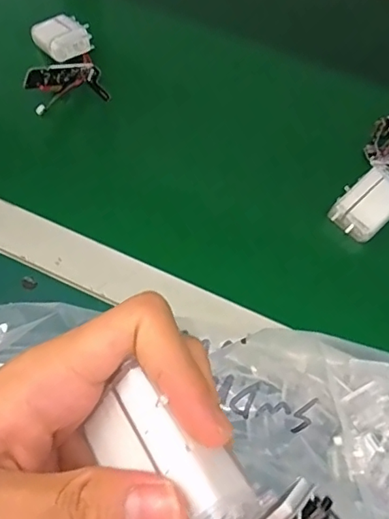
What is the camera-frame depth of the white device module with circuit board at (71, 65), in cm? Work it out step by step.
Opposite edges: (31, 27), (109, 100)
Actual size across the line of sight ≈ 9.6 cm
Size in the image = √((109 − 31)² + (100 − 27)²) = 107 px
Focal length ≈ 520 px
Depth = focal length × actual size / size in the image = 520 × 9.6 / 107 = 46.7 cm
